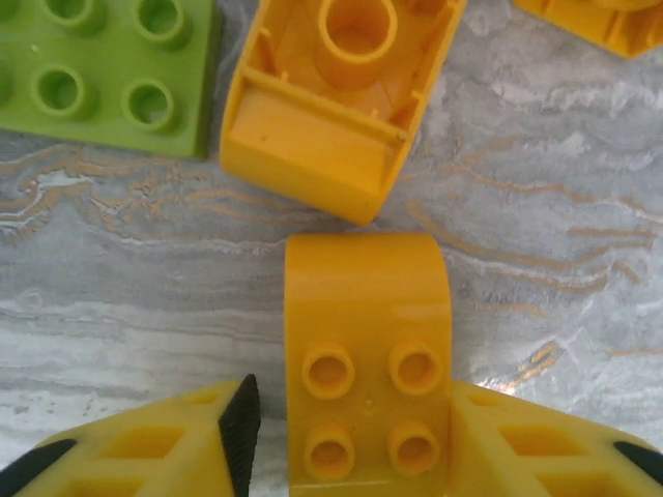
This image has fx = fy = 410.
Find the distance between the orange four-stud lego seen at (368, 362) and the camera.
~77mm
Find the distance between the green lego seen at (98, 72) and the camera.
~76mm
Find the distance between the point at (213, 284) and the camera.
~92mm
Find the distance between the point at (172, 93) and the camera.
~75mm
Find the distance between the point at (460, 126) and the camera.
~92mm
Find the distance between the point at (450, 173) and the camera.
~93mm
